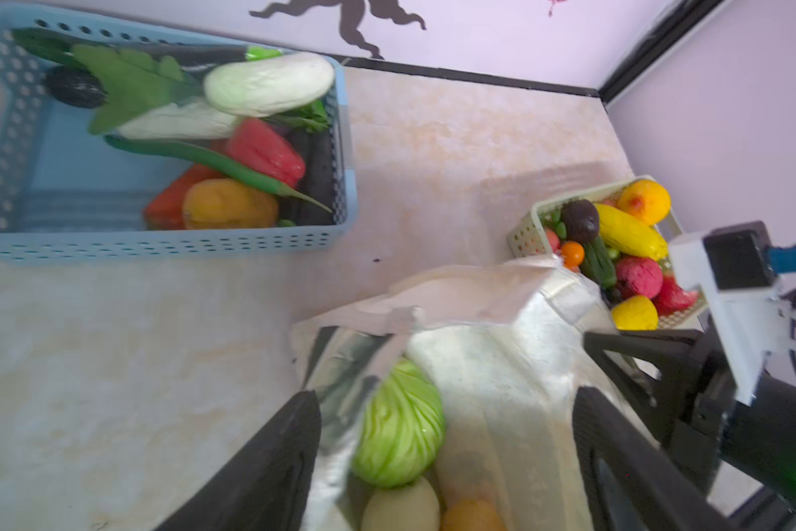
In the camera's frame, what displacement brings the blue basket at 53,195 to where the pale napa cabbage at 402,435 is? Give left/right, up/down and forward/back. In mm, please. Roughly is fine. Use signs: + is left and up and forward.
[-332, -189, -34]
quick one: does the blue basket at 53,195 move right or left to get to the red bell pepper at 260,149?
right
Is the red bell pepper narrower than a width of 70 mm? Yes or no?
yes
